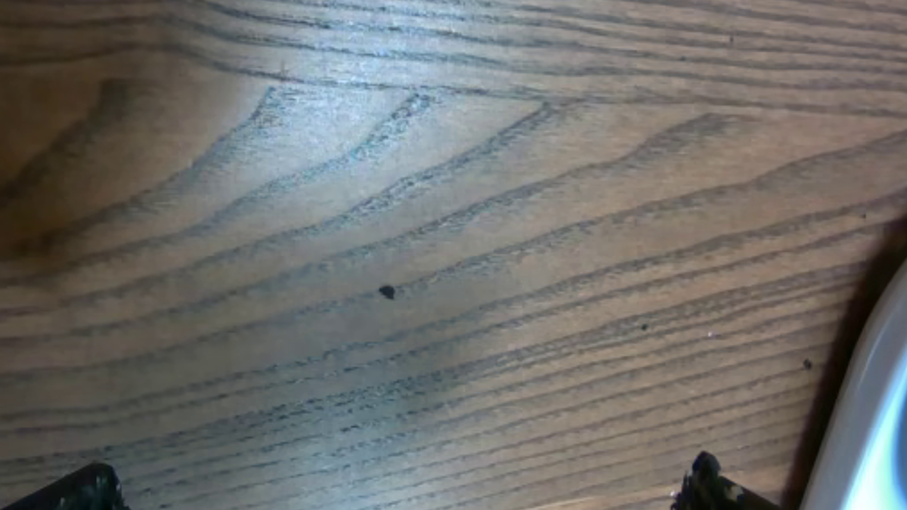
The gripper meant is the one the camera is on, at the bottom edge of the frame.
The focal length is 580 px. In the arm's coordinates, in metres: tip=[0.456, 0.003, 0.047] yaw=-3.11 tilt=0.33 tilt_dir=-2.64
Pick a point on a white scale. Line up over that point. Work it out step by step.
White scale: at (895, 482)
Going straight down, the gripper lands at: (343, 364)
Error right in the picture ≈ 0.189 m
Error up in the picture ≈ -0.061 m
Picture right, in the arm's axes = (cos(yaw), sin(yaw)) = (cos(-3.11), sin(-3.11)) = (-1.000, -0.032)
Picture up, in the arm's axes = (-sin(yaw), cos(yaw)) = (0.032, -1.000)
Move = error right · picture right + error up · picture up = 0.189 · (-1.000, -0.032) + (-0.061) · (0.032, -1.000) = (-0.191, 0.055) m
Goal = tip + move = (0.456, 0.003) + (-0.191, 0.055) = (0.265, 0.058) m
Length of the move = √((-0.191)² + 0.055²) = 0.199 m
Lined up to begin with (within 0.02 m)? 0.199 ≥ 0.02, so no
